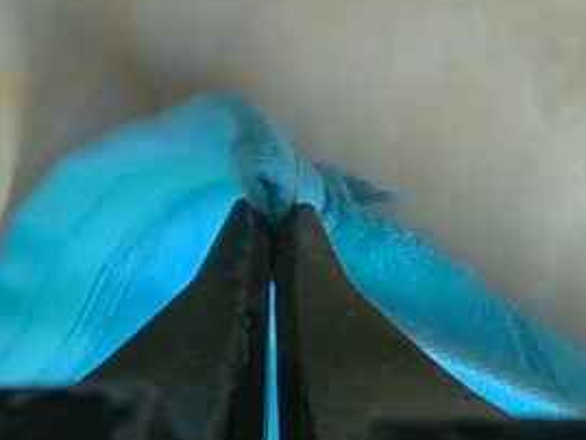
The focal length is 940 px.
Query: i need the depth for the spot at (x=558, y=343)
I need it in mm. A rough figure will do. Tell me briefly.
Result: 300 millimeters from the camera.
Query: i need the depth for the spot at (x=238, y=253)
I need it in mm. A rough figure will do. Tell me briefly.
Result: 121 millimeters from the camera.
Query: i need the depth for the spot at (x=417, y=75)
I need it in mm. A rough figure will do. Tell me briefly.
Result: 250 millimeters from the camera.
Query: i need the depth for the spot at (x=284, y=358)
I need it in mm. A rough figure will do. Tell me briefly.
Result: 92 millimeters from the camera.
Query: i need the depth for the spot at (x=552, y=240)
I need it in mm. A rough figure will do. Tell me briefly.
Result: 288 millimeters from the camera.
